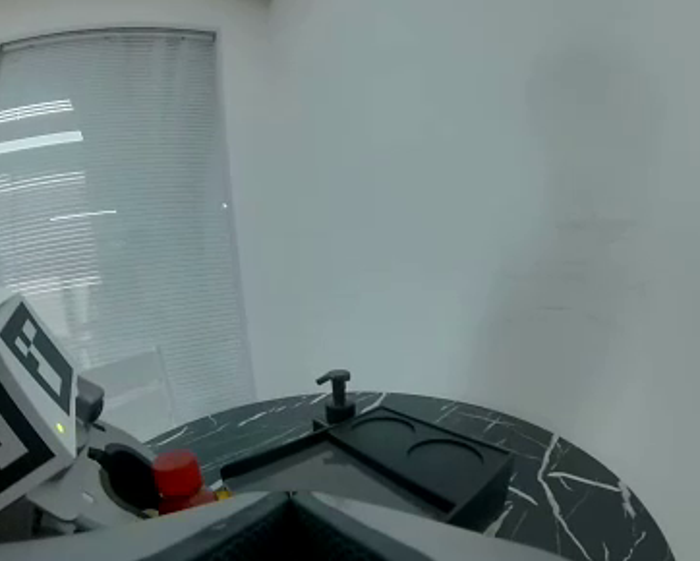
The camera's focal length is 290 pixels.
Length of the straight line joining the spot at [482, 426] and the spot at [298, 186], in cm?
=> 109.4 cm
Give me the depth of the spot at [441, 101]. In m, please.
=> 0.700 m
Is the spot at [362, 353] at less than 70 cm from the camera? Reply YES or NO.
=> NO
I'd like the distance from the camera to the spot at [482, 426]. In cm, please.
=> 47.3 cm
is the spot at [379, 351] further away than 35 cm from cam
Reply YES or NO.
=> YES
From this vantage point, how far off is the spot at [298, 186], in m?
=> 1.227 m
